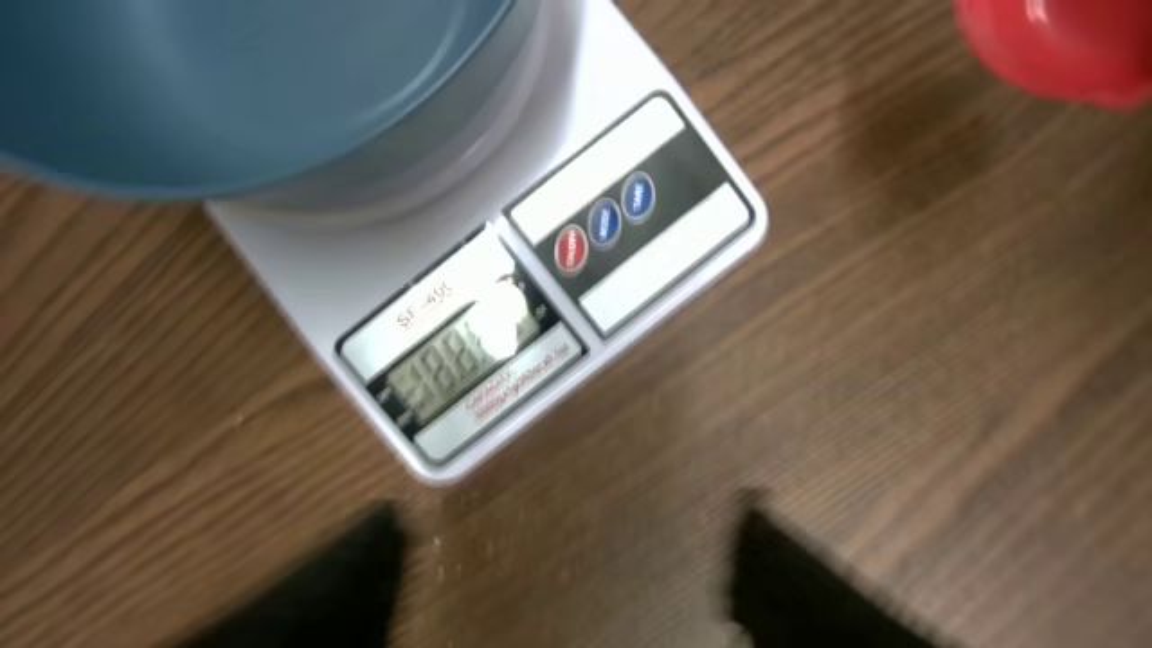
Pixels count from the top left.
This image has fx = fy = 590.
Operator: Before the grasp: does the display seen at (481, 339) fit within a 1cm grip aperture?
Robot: no
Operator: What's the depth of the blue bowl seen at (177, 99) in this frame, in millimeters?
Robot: 177mm
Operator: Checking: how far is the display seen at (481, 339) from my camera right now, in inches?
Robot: 7.7in
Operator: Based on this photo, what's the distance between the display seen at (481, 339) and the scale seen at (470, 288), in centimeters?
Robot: 1.7cm
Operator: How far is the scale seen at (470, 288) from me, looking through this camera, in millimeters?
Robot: 195mm
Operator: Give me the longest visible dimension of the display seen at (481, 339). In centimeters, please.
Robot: 5.3cm
